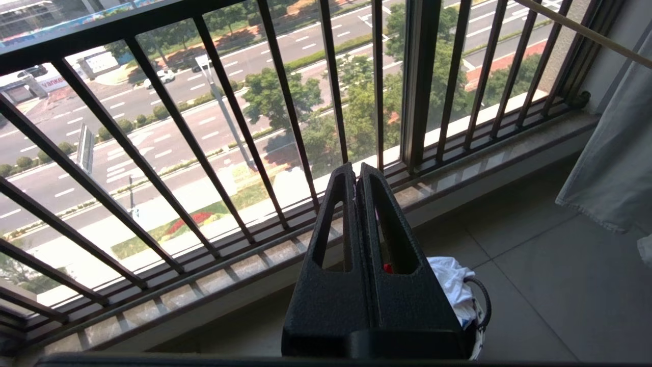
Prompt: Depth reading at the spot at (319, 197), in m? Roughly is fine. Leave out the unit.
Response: 1.3

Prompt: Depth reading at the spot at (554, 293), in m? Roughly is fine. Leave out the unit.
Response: 1.3

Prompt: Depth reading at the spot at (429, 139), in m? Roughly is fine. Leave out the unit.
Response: 1.3

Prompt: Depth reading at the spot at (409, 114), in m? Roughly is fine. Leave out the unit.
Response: 1.2

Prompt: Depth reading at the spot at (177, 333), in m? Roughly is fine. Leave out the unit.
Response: 1.3

